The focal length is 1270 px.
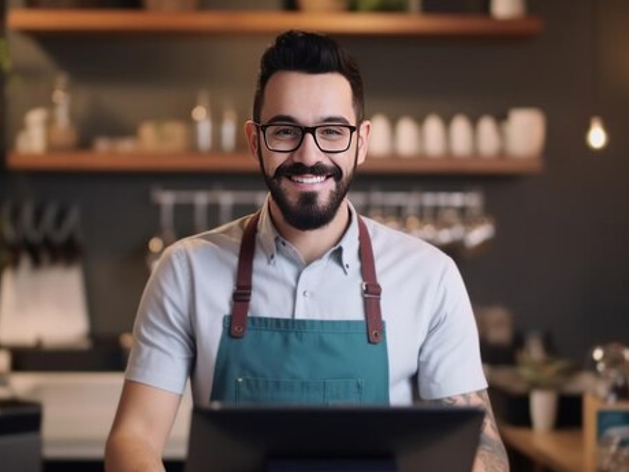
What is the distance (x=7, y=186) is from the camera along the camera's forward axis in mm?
5241

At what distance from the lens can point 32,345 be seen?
4962mm

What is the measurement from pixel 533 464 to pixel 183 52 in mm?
2224

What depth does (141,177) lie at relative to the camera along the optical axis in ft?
17.4

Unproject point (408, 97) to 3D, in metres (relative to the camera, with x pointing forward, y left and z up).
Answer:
(5.34, -0.39, 0.58)

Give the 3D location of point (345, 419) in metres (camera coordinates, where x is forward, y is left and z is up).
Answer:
(1.62, -0.04, -0.23)

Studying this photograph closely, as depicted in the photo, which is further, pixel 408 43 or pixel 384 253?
pixel 408 43

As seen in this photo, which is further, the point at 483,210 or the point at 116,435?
the point at 483,210

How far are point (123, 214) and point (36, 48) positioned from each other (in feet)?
2.55

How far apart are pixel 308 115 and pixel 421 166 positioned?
9.56ft

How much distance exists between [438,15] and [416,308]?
2.87 m

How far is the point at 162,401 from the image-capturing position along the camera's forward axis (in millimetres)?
2249

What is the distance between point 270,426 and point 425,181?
3771 millimetres

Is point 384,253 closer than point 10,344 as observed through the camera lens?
Yes

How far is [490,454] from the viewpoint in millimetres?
2196

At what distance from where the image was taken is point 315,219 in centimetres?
223

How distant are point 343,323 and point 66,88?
10.5ft

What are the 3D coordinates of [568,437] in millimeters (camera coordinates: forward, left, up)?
(4152, -822, -652)

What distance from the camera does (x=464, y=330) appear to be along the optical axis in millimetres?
2347

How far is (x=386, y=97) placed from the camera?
5.34 meters

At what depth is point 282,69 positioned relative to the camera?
2.25m
